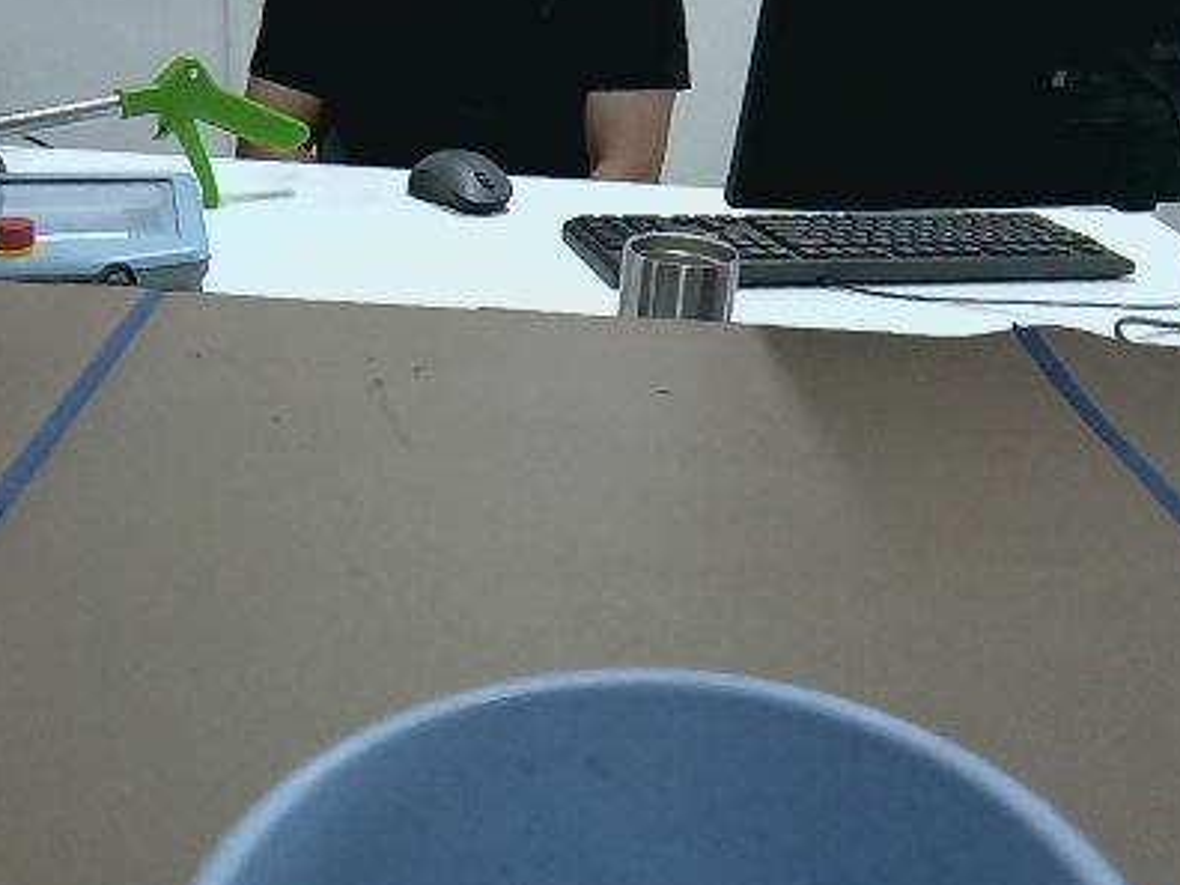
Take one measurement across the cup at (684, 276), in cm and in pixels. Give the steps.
Actual size ≈ 5.6 cm
Edges: (622, 273), (738, 279)
Size in pixels = √((738 − 622)² + (279 − 273)²) = 116 px
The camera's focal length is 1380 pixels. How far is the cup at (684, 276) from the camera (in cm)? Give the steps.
Depth = focal length × actual size ÷ size in pixels = 1380 × 5.6 ÷ 116 = 66.6 cm
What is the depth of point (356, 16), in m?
1.508
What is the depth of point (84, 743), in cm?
32.8
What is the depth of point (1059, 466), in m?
0.512
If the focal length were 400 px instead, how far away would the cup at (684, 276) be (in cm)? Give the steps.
Depth = focal length × actual size ÷ size in pixels = 400 × 5.6 ÷ 116 = 19.3 cm
